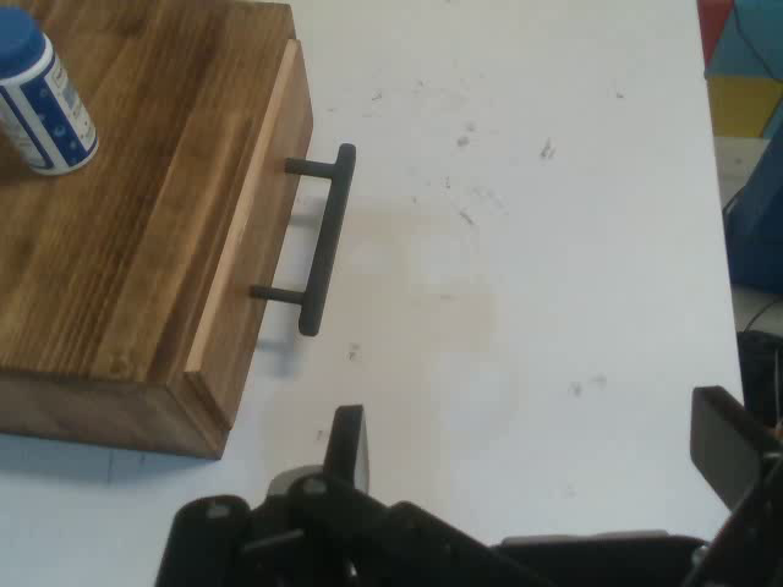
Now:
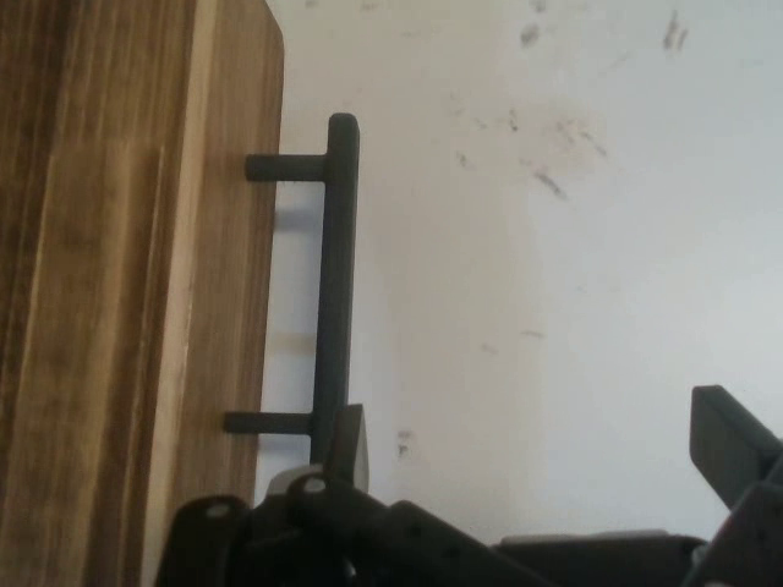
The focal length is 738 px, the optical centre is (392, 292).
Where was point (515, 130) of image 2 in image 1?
[448, 187]
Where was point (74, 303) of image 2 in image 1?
[191, 181]
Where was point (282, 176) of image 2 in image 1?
[305, 172]
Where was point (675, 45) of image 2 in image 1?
[548, 156]
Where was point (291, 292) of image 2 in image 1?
[294, 259]
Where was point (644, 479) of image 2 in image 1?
[507, 385]
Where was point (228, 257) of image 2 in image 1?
[269, 202]
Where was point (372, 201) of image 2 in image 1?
[354, 215]
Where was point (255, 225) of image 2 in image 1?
[281, 205]
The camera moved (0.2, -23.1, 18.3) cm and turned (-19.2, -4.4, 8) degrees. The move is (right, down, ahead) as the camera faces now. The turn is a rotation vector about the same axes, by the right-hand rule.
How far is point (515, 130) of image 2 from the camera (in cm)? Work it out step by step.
Same point in image 1: (448, 187)
Lens distortion: small
Without the rotation = (448, 187) rotated by (19.2, 4.4, -8) degrees = (480, -103)
Disparity in y = -103 - 130 = -233 px
Pixels from centre = -103 - 292 = -395 px
Depth = (focal length * move down - pixels from centre * move ahead) / disparity = (738 * (-23.1) - (-395) * 18.3) / (-233) = (-17047.8 - (-7228.5)) / (-233) = -9819.3 / (-233) = 42.1 cm
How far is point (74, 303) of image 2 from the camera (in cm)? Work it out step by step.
Same point in image 1: (191, 181)
Lens distortion: small
Without the rotation = (191, 181) rotated by (19.2, 4.4, -8) degrees = (200, -61)
Disparity in y = -61 - 303 = -364 px
Pixels from centre = -61 - 292 = -353 px
Depth = (focal length * move down - pixels from centre * move ahead) / disparity = (738 * (-23.1) - (-353) * 18.3) / (-364) = (-17047.8 - (-6459.9)) / (-364) = -10587.9 / (-364) = 29.1 cm
